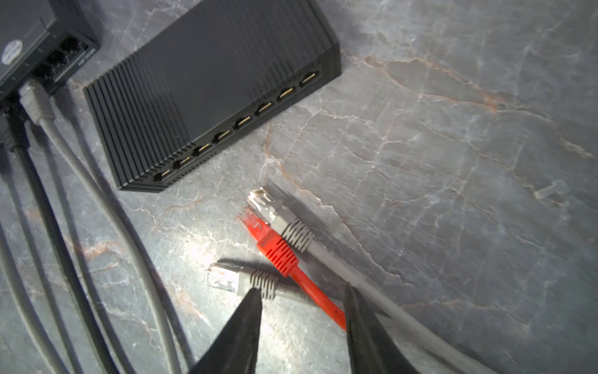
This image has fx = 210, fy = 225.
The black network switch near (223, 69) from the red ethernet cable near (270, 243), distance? Approximately 0.09 meters
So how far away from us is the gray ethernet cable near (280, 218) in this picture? Approximately 0.11 meters
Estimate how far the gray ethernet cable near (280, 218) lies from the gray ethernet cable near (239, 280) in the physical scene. Approximately 0.04 meters
